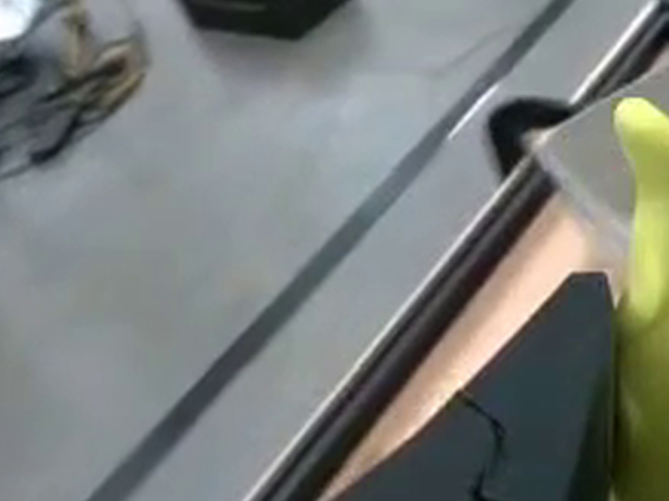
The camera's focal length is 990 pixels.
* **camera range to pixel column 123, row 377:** 213.6 centimeters
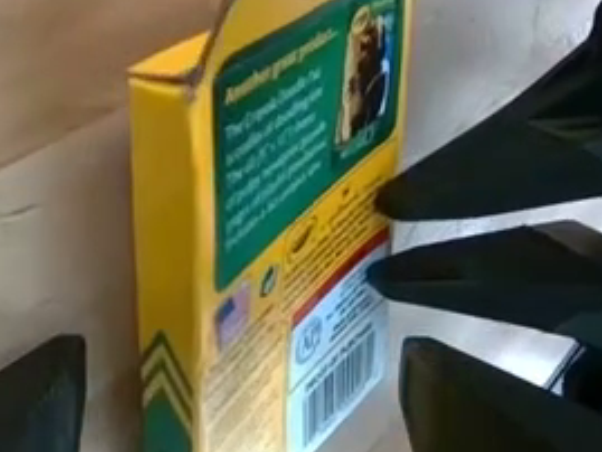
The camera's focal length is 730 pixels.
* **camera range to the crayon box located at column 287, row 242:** 12.0 centimeters
